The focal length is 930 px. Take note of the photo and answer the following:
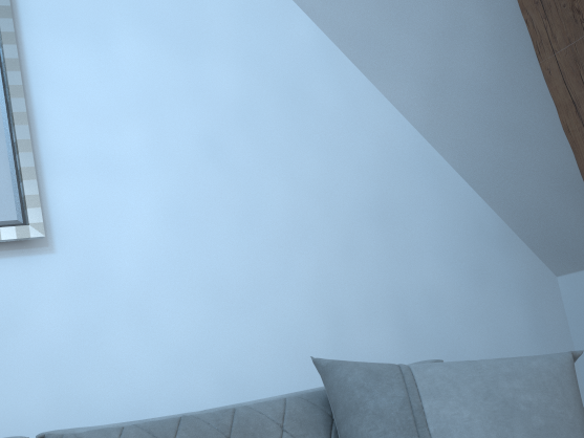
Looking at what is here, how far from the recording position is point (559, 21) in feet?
7.12

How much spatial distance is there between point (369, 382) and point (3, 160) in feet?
3.56

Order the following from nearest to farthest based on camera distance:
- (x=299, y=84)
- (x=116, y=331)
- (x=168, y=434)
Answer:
(x=168, y=434) < (x=116, y=331) < (x=299, y=84)

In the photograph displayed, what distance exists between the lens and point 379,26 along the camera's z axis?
2781 mm

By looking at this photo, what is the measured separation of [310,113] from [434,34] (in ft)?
1.39

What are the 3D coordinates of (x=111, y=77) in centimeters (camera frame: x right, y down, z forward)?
(-49, -39, 250)

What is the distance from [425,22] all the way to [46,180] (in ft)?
3.78

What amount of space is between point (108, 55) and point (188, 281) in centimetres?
66

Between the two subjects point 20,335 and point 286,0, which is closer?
point 20,335

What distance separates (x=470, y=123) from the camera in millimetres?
2870

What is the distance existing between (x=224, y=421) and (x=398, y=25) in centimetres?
143

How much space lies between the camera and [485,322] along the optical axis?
2.97 meters

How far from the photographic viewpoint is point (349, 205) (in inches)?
110

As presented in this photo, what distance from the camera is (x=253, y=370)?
250cm

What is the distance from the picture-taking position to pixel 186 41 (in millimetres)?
2652

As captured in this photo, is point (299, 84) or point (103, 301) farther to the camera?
point (299, 84)

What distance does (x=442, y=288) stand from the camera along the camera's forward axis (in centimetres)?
291

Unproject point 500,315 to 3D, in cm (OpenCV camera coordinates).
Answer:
(66, 31, 300)

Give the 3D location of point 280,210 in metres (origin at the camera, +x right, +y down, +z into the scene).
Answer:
(-0.03, -0.03, 2.68)

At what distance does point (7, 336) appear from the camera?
2183 mm

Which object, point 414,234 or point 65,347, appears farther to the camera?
point 414,234

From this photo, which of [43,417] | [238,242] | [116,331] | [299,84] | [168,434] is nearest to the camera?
[168,434]

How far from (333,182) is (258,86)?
364 mm
